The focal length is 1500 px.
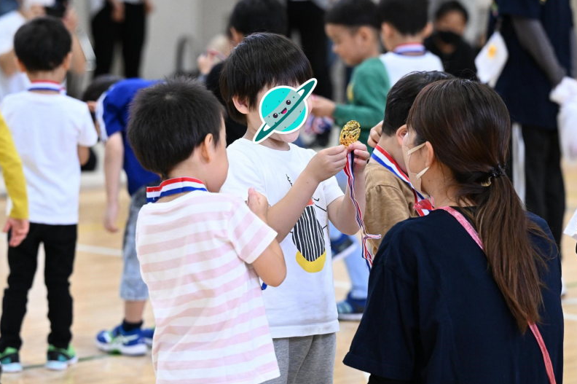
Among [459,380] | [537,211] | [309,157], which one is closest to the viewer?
[459,380]

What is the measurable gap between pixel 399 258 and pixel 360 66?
4189mm

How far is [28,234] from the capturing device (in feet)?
18.9

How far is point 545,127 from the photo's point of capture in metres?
7.59

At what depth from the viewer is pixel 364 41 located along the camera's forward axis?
7348 millimetres

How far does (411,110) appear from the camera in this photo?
2944 mm

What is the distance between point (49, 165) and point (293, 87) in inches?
104

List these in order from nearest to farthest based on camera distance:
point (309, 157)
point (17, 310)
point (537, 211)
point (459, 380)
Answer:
1. point (459, 380)
2. point (309, 157)
3. point (17, 310)
4. point (537, 211)

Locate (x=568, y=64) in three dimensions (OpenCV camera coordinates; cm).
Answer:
(150, -68, 800)

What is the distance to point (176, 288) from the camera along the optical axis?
2.96 m

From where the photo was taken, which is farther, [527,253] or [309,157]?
[309,157]

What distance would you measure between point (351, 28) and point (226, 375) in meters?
4.58

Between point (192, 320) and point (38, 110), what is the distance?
9.96 ft

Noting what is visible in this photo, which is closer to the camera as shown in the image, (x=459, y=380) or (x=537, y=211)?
(x=459, y=380)

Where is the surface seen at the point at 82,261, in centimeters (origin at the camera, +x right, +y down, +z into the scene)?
(-129, 44, 935)

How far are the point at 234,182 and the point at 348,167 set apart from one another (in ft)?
0.87

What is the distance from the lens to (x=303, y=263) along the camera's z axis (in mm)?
3434

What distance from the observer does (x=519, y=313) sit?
2602 mm

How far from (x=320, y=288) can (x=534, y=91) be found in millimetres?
4358

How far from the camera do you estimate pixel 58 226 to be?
5.83 meters

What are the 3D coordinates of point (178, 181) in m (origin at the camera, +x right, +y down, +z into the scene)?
(-0.22, -0.02, 2.96)

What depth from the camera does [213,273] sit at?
9.46ft

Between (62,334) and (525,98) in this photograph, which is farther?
(525,98)
